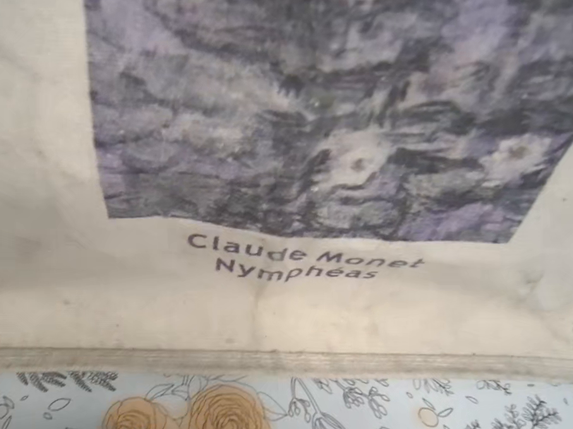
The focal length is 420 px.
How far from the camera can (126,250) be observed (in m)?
0.165

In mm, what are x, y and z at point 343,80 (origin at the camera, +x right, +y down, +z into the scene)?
(15, -35, 127)

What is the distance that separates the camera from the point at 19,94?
11.4 centimetres

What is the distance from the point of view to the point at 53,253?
158 mm

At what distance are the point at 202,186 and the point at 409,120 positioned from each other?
69mm

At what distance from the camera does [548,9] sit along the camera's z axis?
0.424 feet

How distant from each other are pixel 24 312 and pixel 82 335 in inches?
1.05

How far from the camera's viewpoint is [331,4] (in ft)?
0.368

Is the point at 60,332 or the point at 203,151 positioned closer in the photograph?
the point at 203,151

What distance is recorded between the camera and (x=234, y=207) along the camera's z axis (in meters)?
0.154

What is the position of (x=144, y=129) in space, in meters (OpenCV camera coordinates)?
(-0.043, -0.024, 0.126)

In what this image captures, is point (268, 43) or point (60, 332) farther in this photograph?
point (60, 332)

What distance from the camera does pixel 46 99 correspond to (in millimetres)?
116

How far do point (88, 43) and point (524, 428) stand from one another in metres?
0.242

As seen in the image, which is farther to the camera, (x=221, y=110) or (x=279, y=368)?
(x=279, y=368)

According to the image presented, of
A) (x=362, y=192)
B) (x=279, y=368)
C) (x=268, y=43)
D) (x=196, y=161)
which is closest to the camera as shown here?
(x=268, y=43)

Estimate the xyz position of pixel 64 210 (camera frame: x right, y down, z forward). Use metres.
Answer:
(-0.080, -0.001, 0.144)

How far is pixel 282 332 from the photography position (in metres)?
0.205

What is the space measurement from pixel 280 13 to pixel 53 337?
0.153 metres

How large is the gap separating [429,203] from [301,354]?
8.8 cm

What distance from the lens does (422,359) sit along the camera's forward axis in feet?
0.726

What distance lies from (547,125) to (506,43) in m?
0.039

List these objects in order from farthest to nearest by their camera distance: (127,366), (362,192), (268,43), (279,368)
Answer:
1. (279,368)
2. (127,366)
3. (362,192)
4. (268,43)
